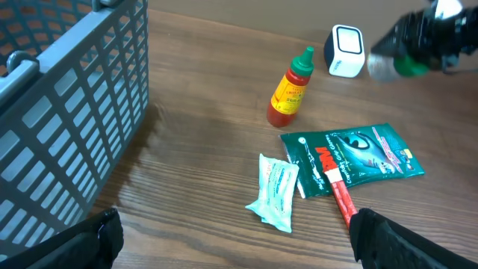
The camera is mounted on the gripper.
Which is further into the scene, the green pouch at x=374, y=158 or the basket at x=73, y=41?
Looks like the green pouch.
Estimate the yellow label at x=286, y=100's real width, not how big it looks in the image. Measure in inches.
Roughly 2.1 inches.
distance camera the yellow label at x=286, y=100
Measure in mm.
About 468 millimeters from the camera.
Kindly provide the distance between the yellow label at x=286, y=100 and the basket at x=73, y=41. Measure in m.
Around 0.357 meters, point to point.
